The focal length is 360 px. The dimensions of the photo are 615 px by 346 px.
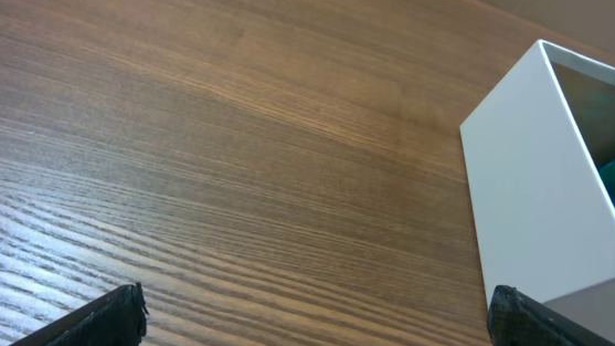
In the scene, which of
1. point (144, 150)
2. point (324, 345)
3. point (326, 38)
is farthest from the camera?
point (326, 38)

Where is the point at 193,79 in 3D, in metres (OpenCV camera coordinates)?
(-0.090, -0.074, 0.288)

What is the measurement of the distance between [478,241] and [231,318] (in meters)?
0.187

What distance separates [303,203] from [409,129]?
13.5cm

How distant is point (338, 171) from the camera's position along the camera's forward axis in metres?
0.271

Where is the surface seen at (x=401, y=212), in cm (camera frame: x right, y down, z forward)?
(7.0, 3.0, 26.4)

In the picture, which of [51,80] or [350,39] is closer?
[51,80]

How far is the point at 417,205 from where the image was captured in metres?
0.273

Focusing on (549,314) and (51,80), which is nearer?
(549,314)

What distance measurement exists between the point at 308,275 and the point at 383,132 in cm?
15.0

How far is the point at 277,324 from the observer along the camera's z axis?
0.197 m

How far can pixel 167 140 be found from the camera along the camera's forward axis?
0.813 feet

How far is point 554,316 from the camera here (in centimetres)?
7.1

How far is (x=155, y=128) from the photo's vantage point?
25.1 cm

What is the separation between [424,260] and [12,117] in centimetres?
28.2

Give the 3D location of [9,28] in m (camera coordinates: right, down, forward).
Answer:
(-0.218, -0.106, 0.269)

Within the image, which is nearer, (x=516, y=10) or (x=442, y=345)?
(x=442, y=345)

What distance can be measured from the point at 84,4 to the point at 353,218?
0.928 feet

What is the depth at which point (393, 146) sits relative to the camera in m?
0.303

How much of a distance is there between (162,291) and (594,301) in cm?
22.2

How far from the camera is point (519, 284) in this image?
210 millimetres

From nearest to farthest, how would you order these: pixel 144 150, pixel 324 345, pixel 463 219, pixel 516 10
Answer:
pixel 324 345, pixel 144 150, pixel 463 219, pixel 516 10

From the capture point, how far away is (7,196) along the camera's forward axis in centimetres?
20.0
